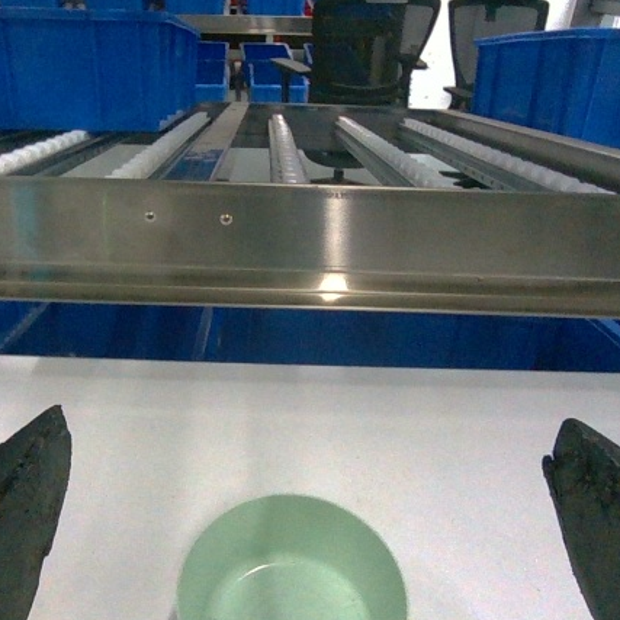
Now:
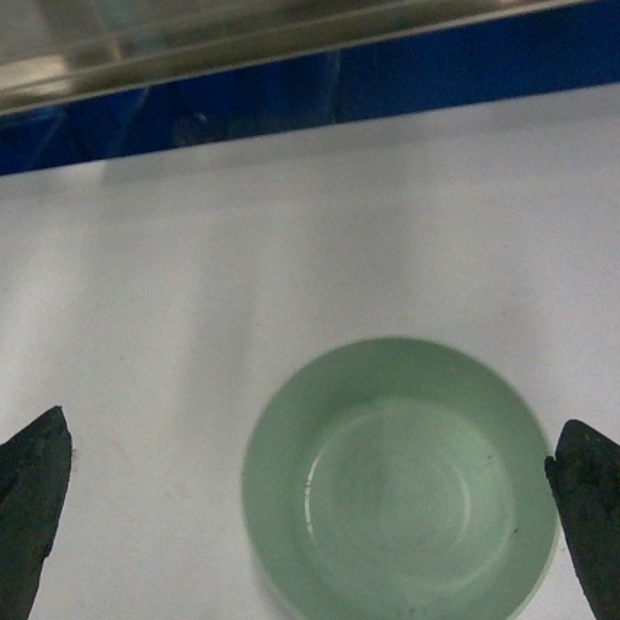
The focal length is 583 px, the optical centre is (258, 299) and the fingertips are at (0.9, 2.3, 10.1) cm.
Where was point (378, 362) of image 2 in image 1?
[279, 517]
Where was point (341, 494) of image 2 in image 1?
out of view
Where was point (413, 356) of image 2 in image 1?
[307, 513]
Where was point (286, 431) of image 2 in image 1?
[207, 567]
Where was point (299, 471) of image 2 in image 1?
[207, 608]
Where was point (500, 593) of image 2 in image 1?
out of view
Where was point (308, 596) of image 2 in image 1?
out of view
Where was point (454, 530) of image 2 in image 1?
out of view
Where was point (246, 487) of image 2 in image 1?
[178, 598]
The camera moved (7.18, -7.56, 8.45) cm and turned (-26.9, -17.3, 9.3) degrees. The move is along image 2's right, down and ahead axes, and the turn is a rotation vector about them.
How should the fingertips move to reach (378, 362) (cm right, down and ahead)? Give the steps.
Same point in image 1: (279, 517)
Lens distortion: small
Without the rotation = (279, 517) rotated by (26.9, 17.3, -9.3) degrees = (472, 216)
Disparity in y = 216 - 362 = -146 px
Pixels from centre = 216 - 299 = -83 px
Depth = (focal length * move down - pixels from centre * move ahead) / disparity = (583 * (-7.56) - (-83) * 8.45) / (-146) = (-4407.48 - (-701.35)) / (-146) = -3706.13 / (-146) = 25.4 cm
Right of the camera = (x - centre x) * depth / focal length = (378 - 258) * 25.4 / 583 = 5.2 cm
Down from the camera = (y - centre y) * depth / focal length = (362 - 299) * 25.4 / 583 = 2.7 cm
From the fingertips = (right, down, depth) - fingertips = (5.2, 2.7, 25.4) - (0.9, 2.3, 10.1) = (4.3, 0.4, 15.3) cm
Between the fingers? no
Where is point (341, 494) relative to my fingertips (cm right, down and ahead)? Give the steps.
Same point in image 1: out of view, so can't triangulate
Depth: about 25.9 cm
Right of the camera = (x - centre x) * depth / focal length = (341 - 258) * 25.9 / 583 = 3.7 cm
Down from the camera = (y - centre y) * depth / focal length = (494 - 299) * 25.9 / 583 = 8.7 cm
From the fingertips = (right, down, depth) - fingertips = (3.7, 8.7, 25.9) - (0.9, 2.3, 10.1) = (2.8, 6.4, 15.8) cm
Between the fingers? no
